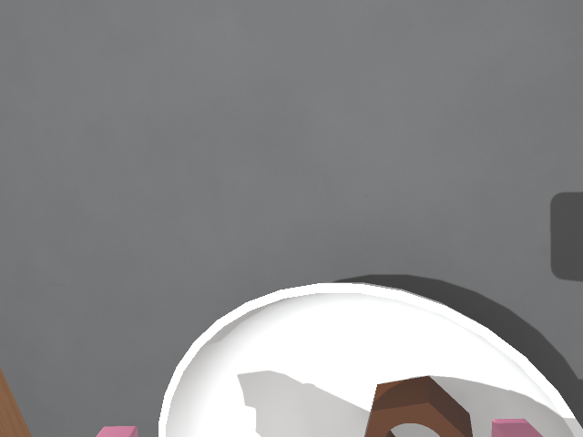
[INFO] the nut at (416, 408) distance to camera: 177 mm
[INFO] the surface at (367, 351) camera distance: 203 mm
[INFO] estimated 3D distance, the surface at (466, 224) to the nut at (416, 408): 73 mm
[INFO] the surface at (107, 414) to the surface at (387, 223) dist: 185 mm
[INFO] depth at the surface at (107, 414): 255 mm
[INFO] the surface at (310, 191) depth (from camera): 200 mm
